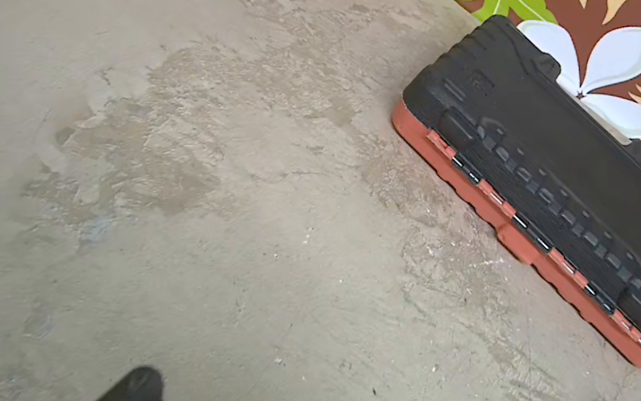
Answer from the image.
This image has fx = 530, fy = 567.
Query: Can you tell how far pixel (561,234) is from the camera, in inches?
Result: 14.3 in
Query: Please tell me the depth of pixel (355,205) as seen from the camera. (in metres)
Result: 0.361 m
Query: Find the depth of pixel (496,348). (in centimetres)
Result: 34.8 cm
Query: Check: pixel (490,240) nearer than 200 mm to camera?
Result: no
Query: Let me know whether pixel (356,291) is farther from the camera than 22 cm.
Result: yes
